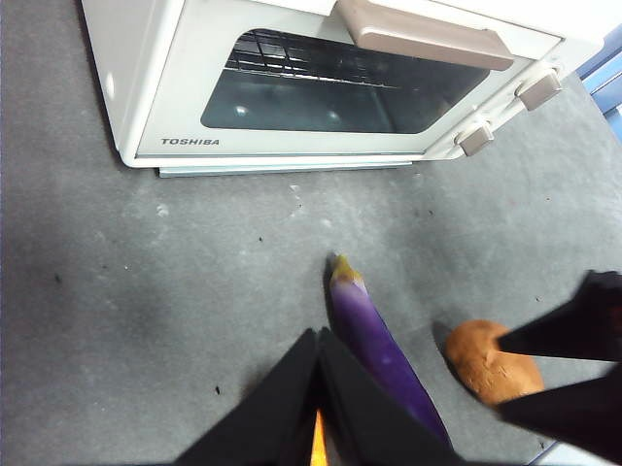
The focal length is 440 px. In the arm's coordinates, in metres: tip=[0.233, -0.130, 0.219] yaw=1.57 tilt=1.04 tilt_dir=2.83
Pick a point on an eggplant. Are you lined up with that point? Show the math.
Eggplant: at (374, 334)
Spot straight below the gripper: (171, 450)
Offset right in the picture ≈ 0.128 m
Offset up in the picture ≈ 0.081 m
Picture right, in the arm's axes = (cos(yaw), sin(yaw)) = (cos(1.57), sin(1.57)) = (0.001, 1.000)
Picture up, in the arm's axes = (-sin(yaw), cos(yaw)) = (-1.000, 0.001)
Move = offset right × picture right + offset up × picture up = 0.128 × (0.001, 1.000) + 0.081 × (-1.000, 0.001) = (-0.081, 0.128) m
Target = tip + move = (0.233, -0.130) + (-0.081, 0.128) = (0.152, -0.002) m
Length of the move = √((-0.081)² + 0.128²) = 0.151 m
Lined up (within 0.02 m)? 0.151 ≥ 0.02, so no
